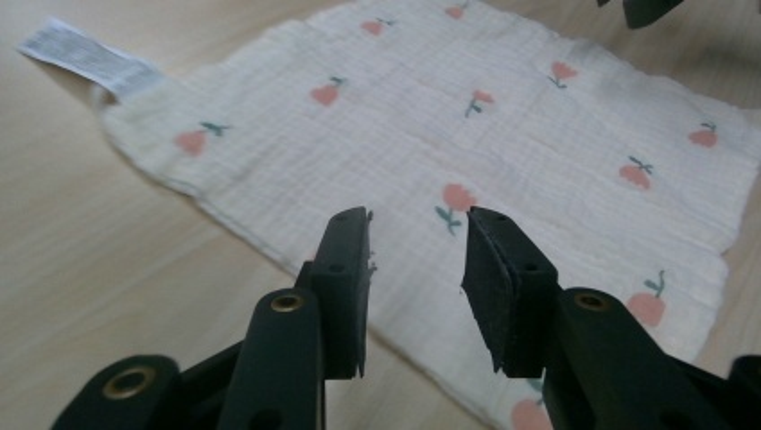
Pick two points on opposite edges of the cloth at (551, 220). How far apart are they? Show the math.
True span ≈ 29.6 cm
Opposite edges: (282, 25), (706, 333)
Apparent span = √((706 − 282)² + (333 − 25)²) = 524 px
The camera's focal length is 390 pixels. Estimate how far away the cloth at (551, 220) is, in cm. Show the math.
Depth = focal length × true span / apparent span = 390 × 29.6 / 524 = 22.0 cm
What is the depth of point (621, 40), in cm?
30.6
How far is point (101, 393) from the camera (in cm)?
5.3
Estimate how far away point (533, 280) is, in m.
0.071
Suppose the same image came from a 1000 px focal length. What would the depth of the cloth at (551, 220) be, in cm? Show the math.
Depth = focal length × true span / apparent span = 1000 × 29.6 / 524 = 56.5 cm
